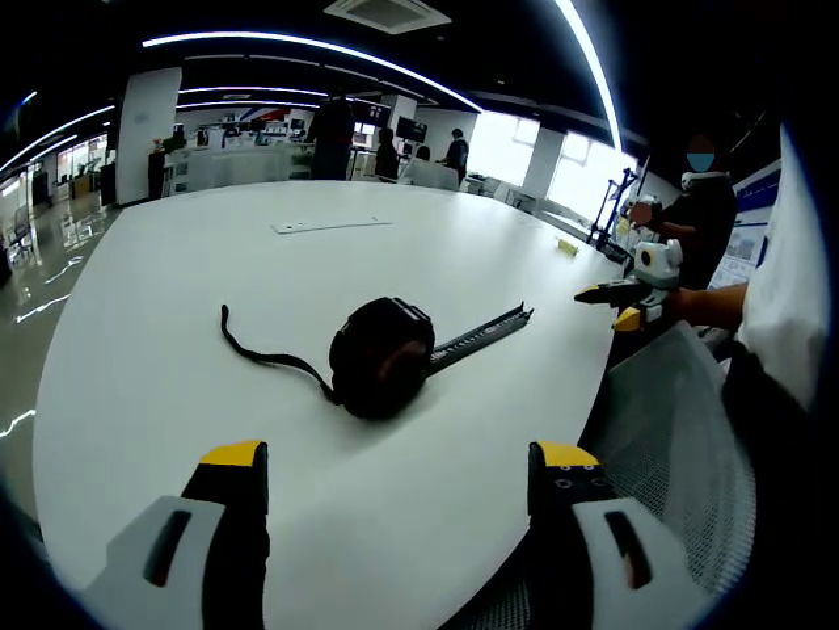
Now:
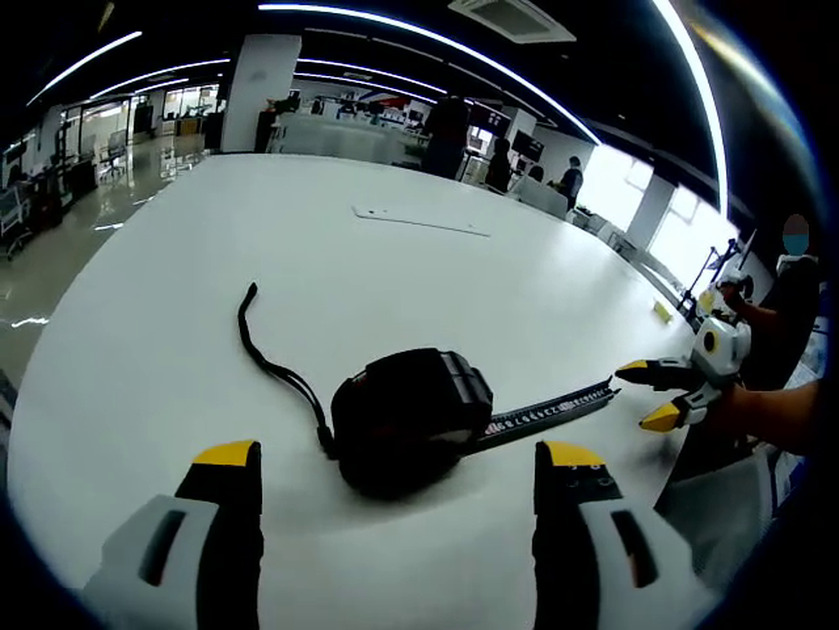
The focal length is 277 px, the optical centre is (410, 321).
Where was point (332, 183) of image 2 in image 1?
[245, 210]
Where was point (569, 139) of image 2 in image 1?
[451, 113]
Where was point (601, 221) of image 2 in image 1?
[495, 182]
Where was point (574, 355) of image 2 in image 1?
[488, 296]
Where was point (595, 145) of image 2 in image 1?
[478, 113]
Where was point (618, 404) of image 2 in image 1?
[535, 321]
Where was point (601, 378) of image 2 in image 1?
[514, 305]
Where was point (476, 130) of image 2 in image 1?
[359, 126]
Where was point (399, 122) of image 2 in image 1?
[282, 134]
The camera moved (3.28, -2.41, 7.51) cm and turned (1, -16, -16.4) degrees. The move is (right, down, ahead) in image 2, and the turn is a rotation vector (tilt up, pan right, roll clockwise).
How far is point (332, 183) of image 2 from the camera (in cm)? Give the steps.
Same point in image 1: (245, 210)
Lens distortion: too large to triangulate
Depth: about 58.5 cm
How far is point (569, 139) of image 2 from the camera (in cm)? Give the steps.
Same point in image 1: (451, 113)
Lens distortion: too large to triangulate
Depth: about 472.2 cm
